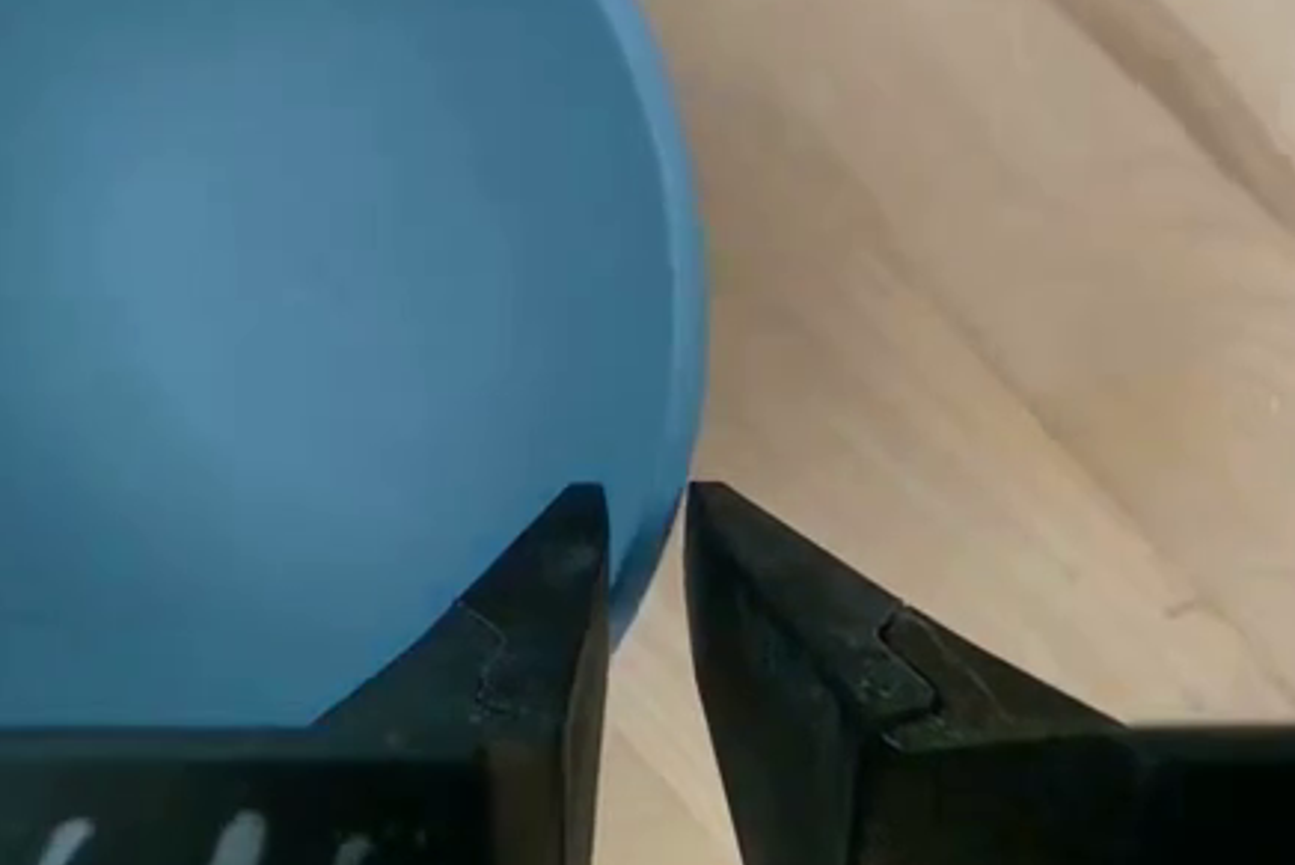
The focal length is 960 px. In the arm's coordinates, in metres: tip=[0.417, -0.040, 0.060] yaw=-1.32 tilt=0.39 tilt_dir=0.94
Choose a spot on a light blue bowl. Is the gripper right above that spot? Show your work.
Light blue bowl: at (182, 286)
Where the gripper would land: (725, 457)
Offset right in the image ~ -0.085 m
Offset up in the image ~ 0.029 m
Image right, in the arm's axes = (cos(yaw), sin(yaw)) = (cos(-1.32), sin(-1.32)) = (0.248, -0.969)
Image up, in the arm's axes = (-sin(yaw), cos(yaw)) = (0.969, 0.248)
Move = offset right * image right + offset up * image up = -0.085 * (0.248, -0.969) + 0.029 * (0.969, 0.248) = (0.007, 0.090) m
Goal = tip + move = (0.417, -0.040) + (0.007, 0.090) = (0.424, 0.050) m
Length of the move = sqrt(0.007**2 + 0.090**2) = 0.090 m
Lined up (within 0.02 m)? 0.090 >= 0.02, so no
